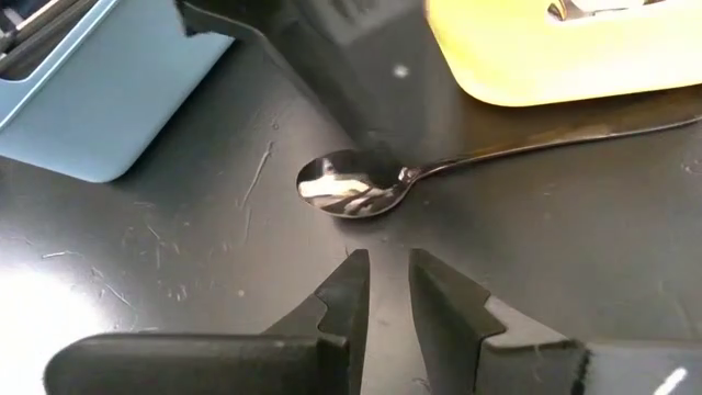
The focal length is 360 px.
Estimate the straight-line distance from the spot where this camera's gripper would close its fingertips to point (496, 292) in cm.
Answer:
6.1

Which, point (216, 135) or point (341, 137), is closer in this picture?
point (341, 137)

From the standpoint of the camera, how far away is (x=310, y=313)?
0.215ft

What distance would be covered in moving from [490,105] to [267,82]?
160 mm

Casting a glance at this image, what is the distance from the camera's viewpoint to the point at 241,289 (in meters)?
0.192

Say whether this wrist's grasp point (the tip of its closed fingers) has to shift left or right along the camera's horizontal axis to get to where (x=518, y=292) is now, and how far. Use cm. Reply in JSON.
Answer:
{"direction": "right", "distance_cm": 5.5}

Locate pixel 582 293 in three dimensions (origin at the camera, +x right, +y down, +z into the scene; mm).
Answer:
(86, 35, 132)

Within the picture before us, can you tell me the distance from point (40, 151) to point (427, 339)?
0.262 metres

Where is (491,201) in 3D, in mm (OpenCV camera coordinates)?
(62, 0, 159)

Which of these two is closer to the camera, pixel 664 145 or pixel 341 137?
pixel 664 145

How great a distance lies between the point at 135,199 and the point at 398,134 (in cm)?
23.3

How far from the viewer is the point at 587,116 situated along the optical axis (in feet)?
0.517

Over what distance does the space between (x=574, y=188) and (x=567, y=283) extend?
0.041 metres

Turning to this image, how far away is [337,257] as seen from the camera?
0.178 m

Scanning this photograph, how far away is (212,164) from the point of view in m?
0.244

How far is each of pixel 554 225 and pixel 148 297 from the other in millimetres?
225

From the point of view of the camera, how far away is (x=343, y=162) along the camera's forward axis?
0.168 m

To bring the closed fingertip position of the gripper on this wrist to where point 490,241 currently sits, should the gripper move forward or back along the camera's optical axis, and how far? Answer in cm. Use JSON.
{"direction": "forward", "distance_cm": 4.3}

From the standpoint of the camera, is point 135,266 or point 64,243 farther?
point 64,243

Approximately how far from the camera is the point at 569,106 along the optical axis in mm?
163

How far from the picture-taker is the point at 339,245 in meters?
0.180

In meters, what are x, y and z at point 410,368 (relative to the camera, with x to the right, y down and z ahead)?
(0.023, 0.068, 0.144)

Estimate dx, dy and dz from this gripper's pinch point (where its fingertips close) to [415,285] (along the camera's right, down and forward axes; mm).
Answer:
(6, 4, -14)

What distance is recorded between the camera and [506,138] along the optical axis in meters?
0.169

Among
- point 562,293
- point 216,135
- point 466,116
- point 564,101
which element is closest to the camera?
point 562,293

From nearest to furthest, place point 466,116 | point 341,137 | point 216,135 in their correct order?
point 466,116 → point 341,137 → point 216,135

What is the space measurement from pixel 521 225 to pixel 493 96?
0.062 metres
